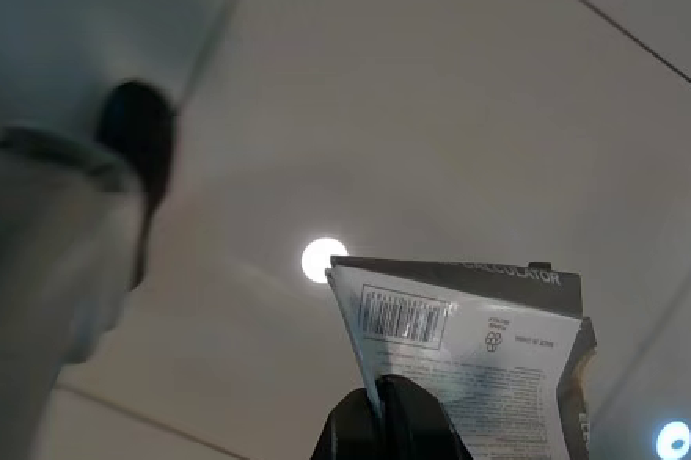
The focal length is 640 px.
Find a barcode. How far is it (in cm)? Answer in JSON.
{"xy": [393, 316], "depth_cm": 13.5}
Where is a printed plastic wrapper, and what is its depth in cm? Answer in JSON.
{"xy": [498, 339], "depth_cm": 14.8}
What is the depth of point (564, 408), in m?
0.157
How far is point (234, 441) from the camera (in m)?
0.743
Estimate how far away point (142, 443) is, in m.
0.750
